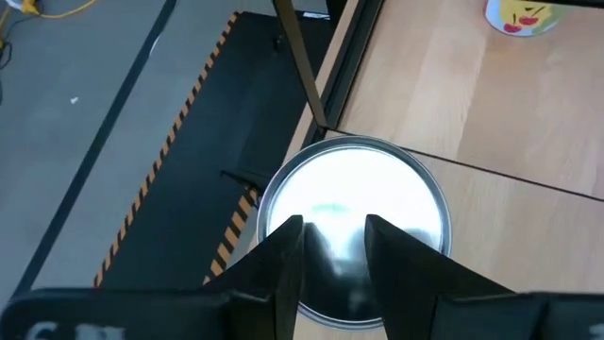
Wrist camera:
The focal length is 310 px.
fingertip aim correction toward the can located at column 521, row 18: 6 inches to the right; 4 inches up
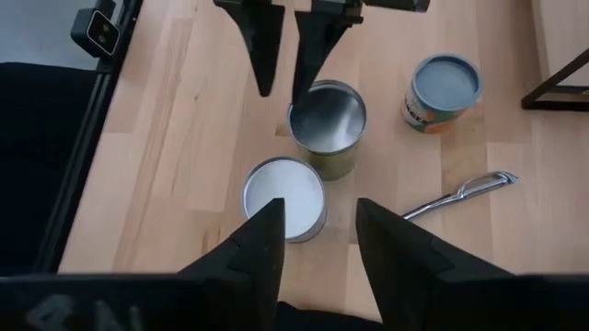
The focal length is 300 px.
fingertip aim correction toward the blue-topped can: 6 inches to the right; 1 inch up
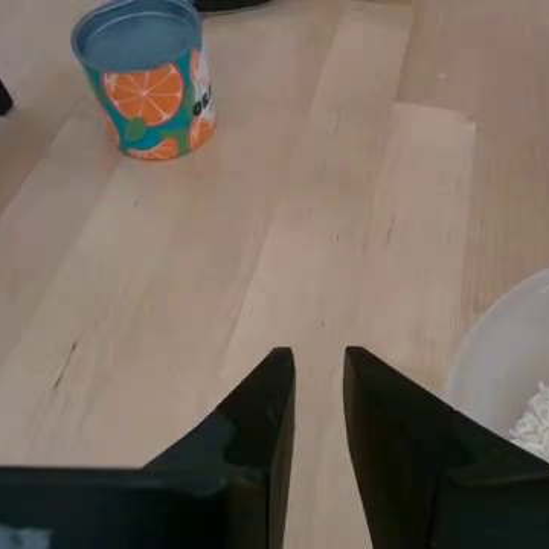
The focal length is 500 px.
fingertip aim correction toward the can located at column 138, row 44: 3 inches to the left; 3 inches up
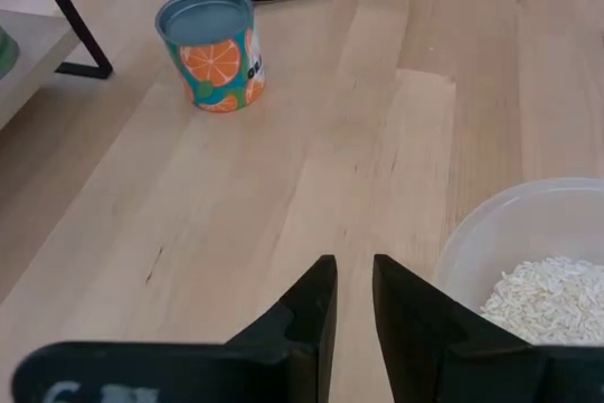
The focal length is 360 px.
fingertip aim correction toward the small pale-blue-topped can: 3 inches to the left; 3 inches up
